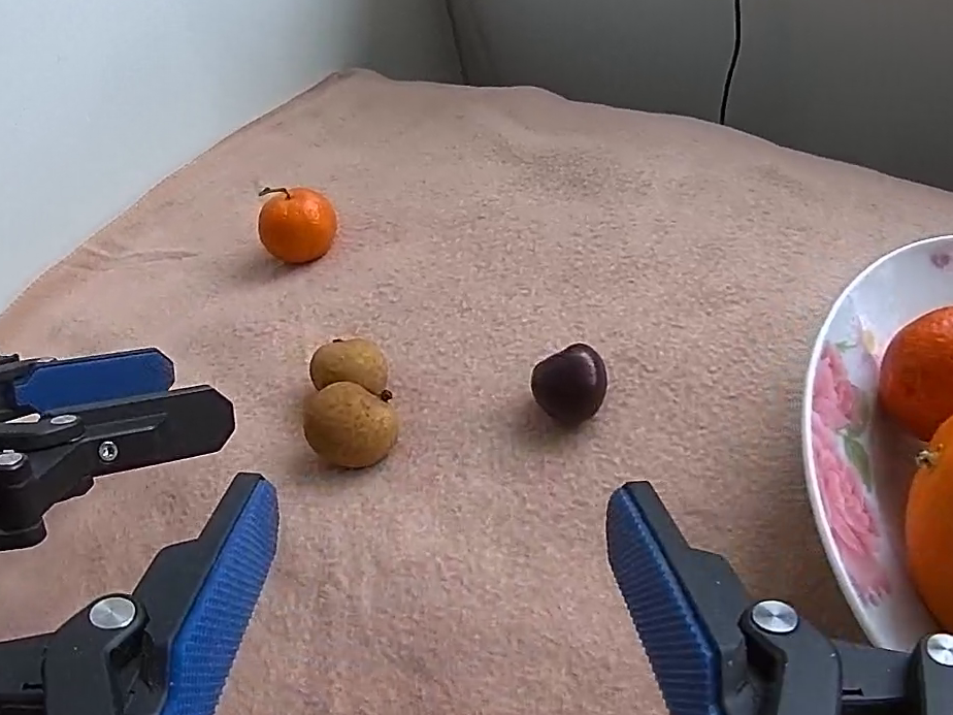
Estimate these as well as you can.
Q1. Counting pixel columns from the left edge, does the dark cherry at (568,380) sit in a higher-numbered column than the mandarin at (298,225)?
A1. yes

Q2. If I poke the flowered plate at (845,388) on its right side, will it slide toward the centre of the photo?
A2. yes

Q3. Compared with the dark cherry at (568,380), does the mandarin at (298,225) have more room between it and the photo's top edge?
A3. no

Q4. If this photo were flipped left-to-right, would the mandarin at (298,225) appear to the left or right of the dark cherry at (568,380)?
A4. right

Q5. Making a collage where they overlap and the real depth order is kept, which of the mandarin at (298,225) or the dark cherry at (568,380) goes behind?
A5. the mandarin

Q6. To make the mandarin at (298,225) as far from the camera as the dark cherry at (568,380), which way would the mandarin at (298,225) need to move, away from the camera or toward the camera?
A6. toward the camera

